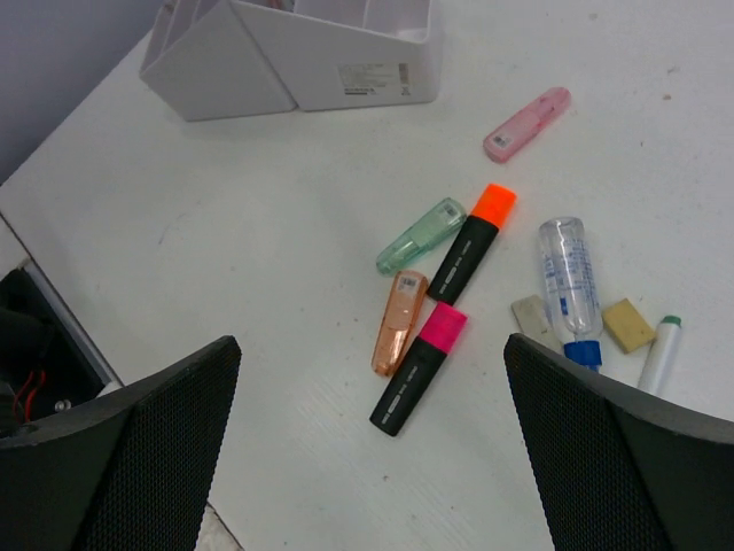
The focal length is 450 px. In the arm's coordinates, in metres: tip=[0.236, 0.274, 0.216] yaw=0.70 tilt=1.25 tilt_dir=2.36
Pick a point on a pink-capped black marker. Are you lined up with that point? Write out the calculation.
Pink-capped black marker: at (418, 367)
Where the gripper would land, going straight down: (452, 401)
Error right in the image ≈ -0.023 m
Error up in the image ≈ 0.023 m
Image right, in the arm's axes = (cos(yaw), sin(yaw)) = (cos(0.70), sin(0.70)) = (0.765, 0.644)
Image up, in the arm's axes = (-sin(yaw), cos(yaw)) = (-0.644, 0.765)
Move = error right * image right + error up * image up = -0.023 * (0.765, 0.644) + 0.023 * (-0.644, 0.765) = (-0.032, 0.003) m
New position = tip + move = (0.236, 0.274) + (-0.032, 0.003) = (0.204, 0.277) m
Distance to move = sqrt((-0.032)^2 + 0.003^2) = 0.032 m
Lined up (within 0.02 m)? 0.032 >= 0.02, so no
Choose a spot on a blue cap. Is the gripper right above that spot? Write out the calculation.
Blue cap: at (584, 354)
Where the gripper would land, going straight down: (452, 401)
Error right in the image ≈ 0.091 m
Error up in the image ≈ 0.024 m
Image right, in the arm's axes = (cos(yaw), sin(yaw)) = (cos(0.70), sin(0.70)) = (0.765, 0.644)
Image up, in the arm's axes = (-sin(yaw), cos(yaw)) = (-0.644, 0.765)
Move = error right * image right + error up * image up = 0.091 * (0.765, 0.644) + 0.024 * (-0.644, 0.765) = (0.054, 0.077) m
New position = tip + move = (0.236, 0.274) + (0.054, 0.077) = (0.290, 0.351) m
Distance to move = sqrt(0.054^2 + 0.077^2) = 0.094 m
Lined up (within 0.02 m)? 0.094 >= 0.02, so no
